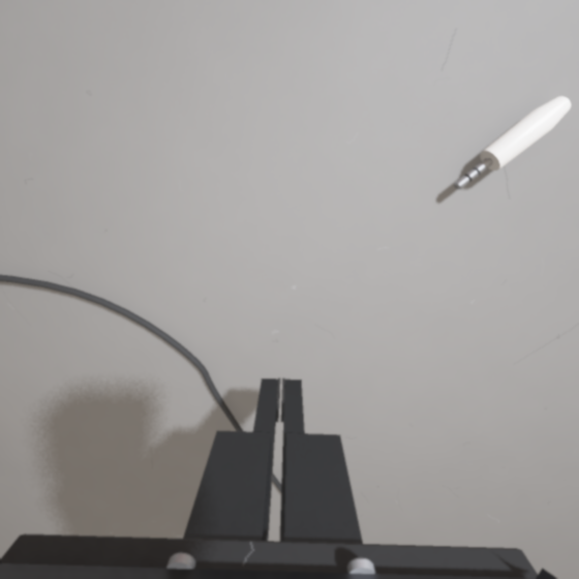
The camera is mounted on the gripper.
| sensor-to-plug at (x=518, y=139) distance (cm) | 9.1 |
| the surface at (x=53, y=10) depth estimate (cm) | 9.0 |
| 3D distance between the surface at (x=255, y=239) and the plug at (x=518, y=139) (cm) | 10.5 |
